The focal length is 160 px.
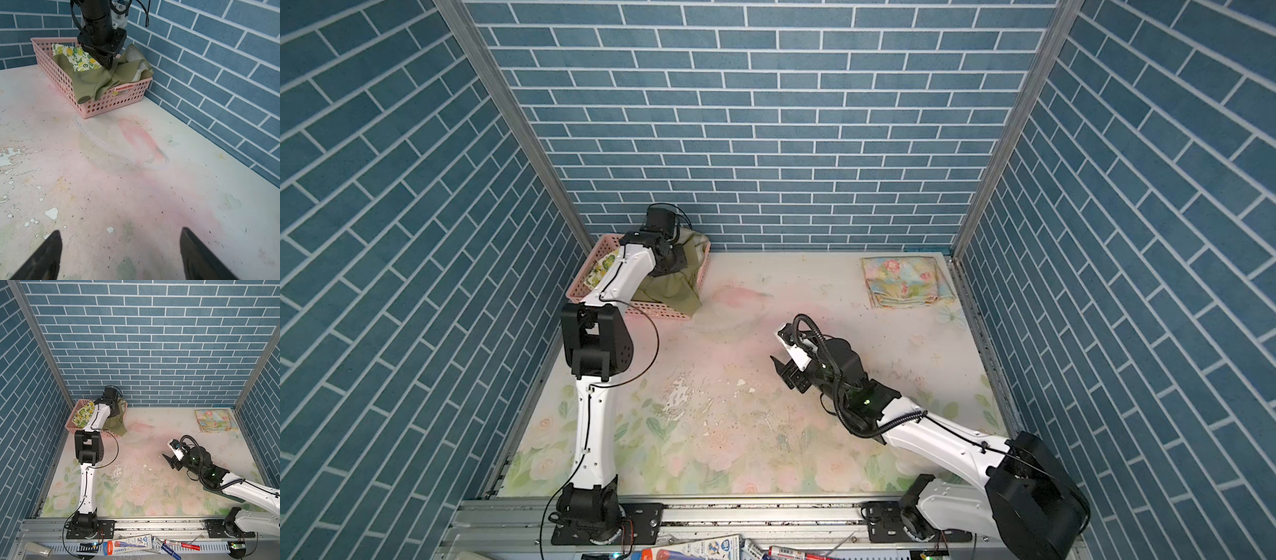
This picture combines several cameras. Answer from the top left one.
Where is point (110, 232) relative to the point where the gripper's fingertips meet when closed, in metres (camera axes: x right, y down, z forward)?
(-0.037, 0.092, 0.164)

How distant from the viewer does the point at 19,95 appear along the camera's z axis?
0.407 metres

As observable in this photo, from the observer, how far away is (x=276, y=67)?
1.351 ft

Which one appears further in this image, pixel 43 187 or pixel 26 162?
pixel 26 162

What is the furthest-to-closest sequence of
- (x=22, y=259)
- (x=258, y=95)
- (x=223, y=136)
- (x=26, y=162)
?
(x=223, y=136) > (x=258, y=95) > (x=26, y=162) > (x=22, y=259)

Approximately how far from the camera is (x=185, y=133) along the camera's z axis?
518 mm

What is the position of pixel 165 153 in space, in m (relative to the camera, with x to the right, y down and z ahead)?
(0.063, 0.035, 0.428)

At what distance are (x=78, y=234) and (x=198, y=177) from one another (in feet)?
0.976

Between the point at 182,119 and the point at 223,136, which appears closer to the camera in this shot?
the point at 223,136

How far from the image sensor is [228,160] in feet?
1.607

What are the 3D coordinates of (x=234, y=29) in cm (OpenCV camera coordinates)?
(22.2, -24.9, 42.8)

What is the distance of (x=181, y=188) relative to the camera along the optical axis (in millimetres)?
369

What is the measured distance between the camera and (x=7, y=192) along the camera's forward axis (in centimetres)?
23.9

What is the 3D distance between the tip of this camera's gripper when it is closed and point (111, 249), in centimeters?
18.6

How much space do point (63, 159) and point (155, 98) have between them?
427 mm

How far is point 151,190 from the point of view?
338mm

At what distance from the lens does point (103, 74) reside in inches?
16.09

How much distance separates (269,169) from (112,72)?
0.505m

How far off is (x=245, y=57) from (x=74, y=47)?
529 millimetres

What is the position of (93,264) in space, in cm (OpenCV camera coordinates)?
(-6.9, 17.2, 21.7)

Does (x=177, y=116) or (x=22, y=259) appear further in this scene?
(x=177, y=116)

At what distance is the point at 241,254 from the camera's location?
30.9cm

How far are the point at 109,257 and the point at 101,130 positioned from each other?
10.67 inches

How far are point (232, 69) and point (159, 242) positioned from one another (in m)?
0.437

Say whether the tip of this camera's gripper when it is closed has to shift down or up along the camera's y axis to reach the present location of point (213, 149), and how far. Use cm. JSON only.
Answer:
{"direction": "up", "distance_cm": 2.8}

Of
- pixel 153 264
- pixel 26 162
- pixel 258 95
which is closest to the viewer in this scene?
pixel 153 264

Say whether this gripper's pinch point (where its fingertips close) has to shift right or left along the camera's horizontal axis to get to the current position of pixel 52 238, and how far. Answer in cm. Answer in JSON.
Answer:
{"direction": "left", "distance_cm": 3.1}
